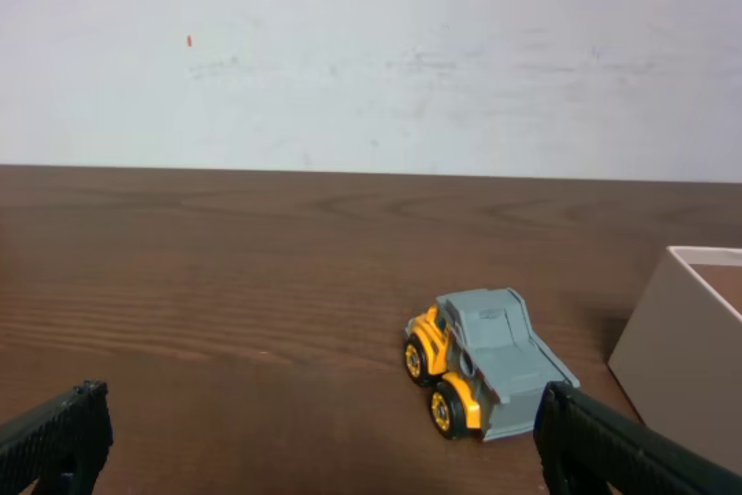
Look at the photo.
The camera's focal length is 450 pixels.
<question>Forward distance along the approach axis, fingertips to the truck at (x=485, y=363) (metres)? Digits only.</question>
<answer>0.120</answer>
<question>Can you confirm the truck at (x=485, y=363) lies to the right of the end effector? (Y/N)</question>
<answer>Y</answer>
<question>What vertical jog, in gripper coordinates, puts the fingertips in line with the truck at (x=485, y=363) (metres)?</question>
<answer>down 0.091</answer>
